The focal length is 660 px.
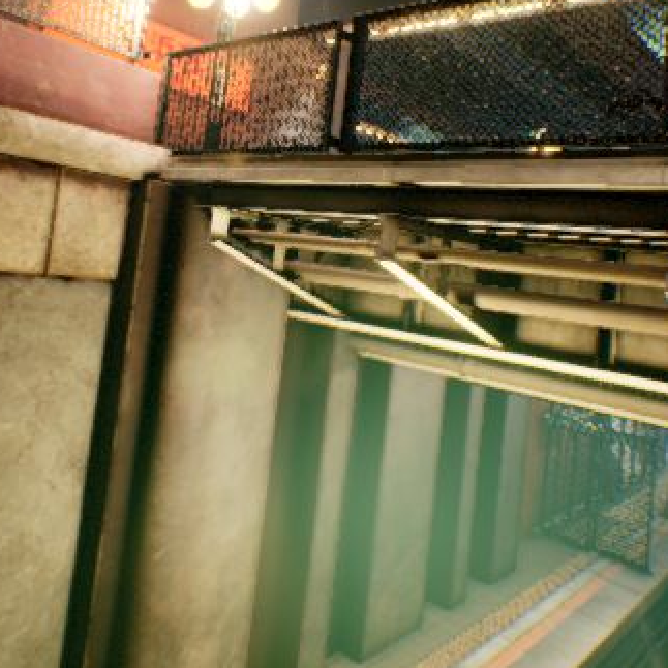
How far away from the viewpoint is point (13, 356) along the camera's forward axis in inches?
233

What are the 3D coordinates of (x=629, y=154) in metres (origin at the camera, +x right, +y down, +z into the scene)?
(1.83, -1.17, 4.33)

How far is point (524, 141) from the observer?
14.9 feet

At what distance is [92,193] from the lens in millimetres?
6196

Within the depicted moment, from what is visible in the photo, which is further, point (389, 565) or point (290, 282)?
point (389, 565)

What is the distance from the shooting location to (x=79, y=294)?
6.37 m

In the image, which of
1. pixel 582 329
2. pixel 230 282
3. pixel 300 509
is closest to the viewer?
pixel 582 329

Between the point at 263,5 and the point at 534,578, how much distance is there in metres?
11.7

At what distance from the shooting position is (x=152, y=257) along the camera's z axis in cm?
661

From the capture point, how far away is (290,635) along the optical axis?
29.6 feet

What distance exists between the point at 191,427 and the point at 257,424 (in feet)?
3.16

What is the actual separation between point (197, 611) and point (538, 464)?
10.9 meters

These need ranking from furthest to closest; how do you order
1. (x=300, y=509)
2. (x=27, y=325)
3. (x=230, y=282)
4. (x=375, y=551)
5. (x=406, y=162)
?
(x=375, y=551) > (x=300, y=509) > (x=230, y=282) > (x=27, y=325) > (x=406, y=162)

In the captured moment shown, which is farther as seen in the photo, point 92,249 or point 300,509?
point 300,509

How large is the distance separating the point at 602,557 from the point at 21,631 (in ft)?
41.2

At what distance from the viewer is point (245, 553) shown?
781cm

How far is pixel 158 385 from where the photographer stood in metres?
6.81

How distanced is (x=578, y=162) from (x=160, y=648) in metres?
5.95

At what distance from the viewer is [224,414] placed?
7161 millimetres

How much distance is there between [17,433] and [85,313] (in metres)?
1.27

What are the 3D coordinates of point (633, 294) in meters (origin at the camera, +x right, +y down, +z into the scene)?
(2.50, -0.41, 6.14)

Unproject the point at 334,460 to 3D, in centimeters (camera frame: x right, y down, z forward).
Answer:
(-7, 150, 892)

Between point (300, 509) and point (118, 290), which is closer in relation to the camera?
point (118, 290)
